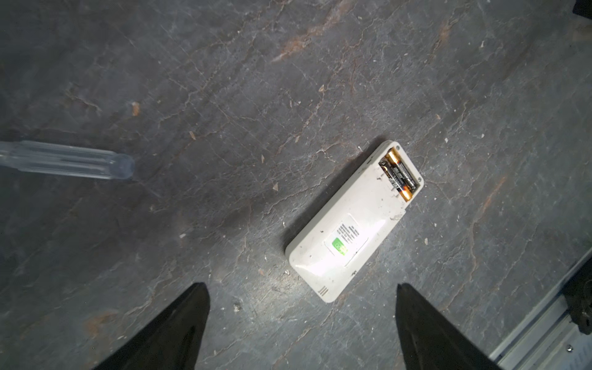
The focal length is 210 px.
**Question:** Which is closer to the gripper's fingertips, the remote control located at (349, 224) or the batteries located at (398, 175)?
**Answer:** the remote control

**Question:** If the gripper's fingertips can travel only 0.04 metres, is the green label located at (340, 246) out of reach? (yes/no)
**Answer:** yes

